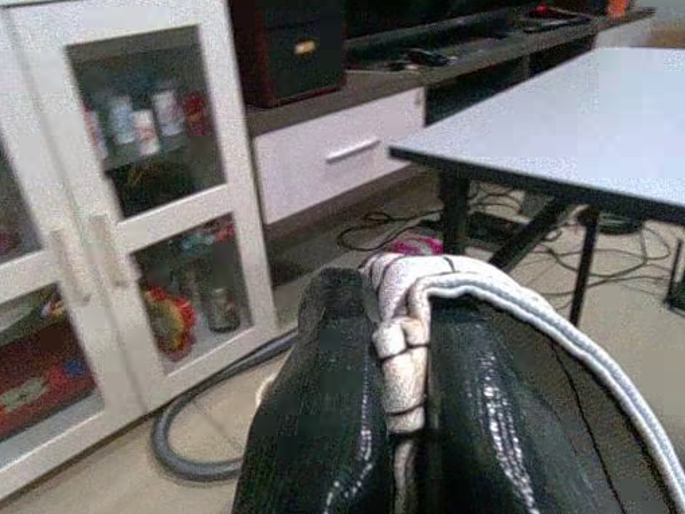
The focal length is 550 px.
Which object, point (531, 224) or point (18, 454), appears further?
point (18, 454)

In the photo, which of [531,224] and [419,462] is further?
[531,224]

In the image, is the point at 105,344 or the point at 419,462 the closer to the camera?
the point at 419,462

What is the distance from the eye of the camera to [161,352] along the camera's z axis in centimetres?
108.7

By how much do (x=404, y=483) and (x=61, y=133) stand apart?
896 mm

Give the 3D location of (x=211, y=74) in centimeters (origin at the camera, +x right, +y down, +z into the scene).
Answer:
(-22.7, -31.6, 93.6)

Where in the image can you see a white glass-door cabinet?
(73, 189)

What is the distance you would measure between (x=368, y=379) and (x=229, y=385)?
118.7 cm

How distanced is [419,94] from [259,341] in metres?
0.682

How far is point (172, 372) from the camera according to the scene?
109.2 centimetres

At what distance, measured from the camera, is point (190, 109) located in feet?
3.153

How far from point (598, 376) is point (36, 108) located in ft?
2.884

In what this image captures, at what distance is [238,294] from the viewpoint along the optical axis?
1161 millimetres

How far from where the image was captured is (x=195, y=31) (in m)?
0.902

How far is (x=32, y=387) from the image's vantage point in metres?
0.959

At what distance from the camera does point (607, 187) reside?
1.560ft

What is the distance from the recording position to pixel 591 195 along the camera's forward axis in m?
0.476

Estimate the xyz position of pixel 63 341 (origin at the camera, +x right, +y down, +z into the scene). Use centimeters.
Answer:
(-48.5, 14.7, 95.6)
